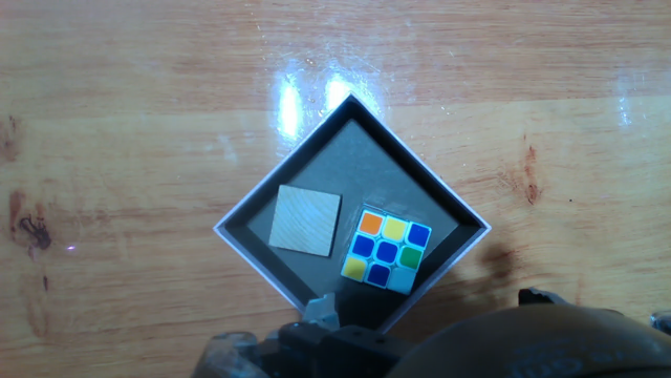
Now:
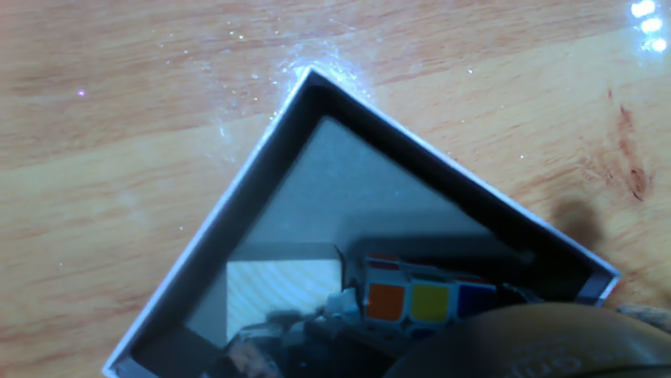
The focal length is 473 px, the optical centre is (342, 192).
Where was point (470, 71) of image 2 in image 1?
[443, 108]
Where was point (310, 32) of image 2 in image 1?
[353, 67]
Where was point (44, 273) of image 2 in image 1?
[168, 180]
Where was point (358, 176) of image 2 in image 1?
[365, 158]
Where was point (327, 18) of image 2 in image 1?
[364, 61]
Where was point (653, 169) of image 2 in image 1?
[543, 187]
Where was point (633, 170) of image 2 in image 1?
[530, 185]
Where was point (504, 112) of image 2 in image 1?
[459, 136]
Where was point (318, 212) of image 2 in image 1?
[337, 174]
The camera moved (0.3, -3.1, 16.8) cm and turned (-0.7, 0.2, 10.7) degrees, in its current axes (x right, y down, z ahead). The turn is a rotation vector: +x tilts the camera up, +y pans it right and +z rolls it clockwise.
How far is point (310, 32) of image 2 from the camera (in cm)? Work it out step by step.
Match in image 1: (353, 67)
Lens distortion: small
With the camera's turn undone = (353, 67) rotated by (0.7, -0.2, -10.7) degrees = (327, 61)
Parallax in y = 61 − 32 = 29 px
Pixels from centre = 61 − 192 = -131 px
Depth = (focal length × move down − pixels from centre × move ahead) ÷ parallax = (473 × (-3.1) − (-131) × 16.8) ÷ 29 = (-1466.3 − (-2200.8)) ÷ 29 = 734.5 ÷ 29 = 25.3 cm
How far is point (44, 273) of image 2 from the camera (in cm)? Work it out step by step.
Match in image 1: (168, 180)
Lens distortion: small
With the camera's turn undone = (168, 180) rotated by (0.7, -0.2, -10.7) degrees = (166, 207)
Parallax in x = 166 − 44 = 122 px
Pixels from centre = 166 − 342 = -176 px
Depth = (focal length × move right − pixels from centre × move ahead) ÷ parallax = (473 × 0.3 − (-176) × 16.8) ÷ 122 = (141.9 − (-2956.8)) ÷ 122 = 3098.7 ÷ 122 = 25.4 cm
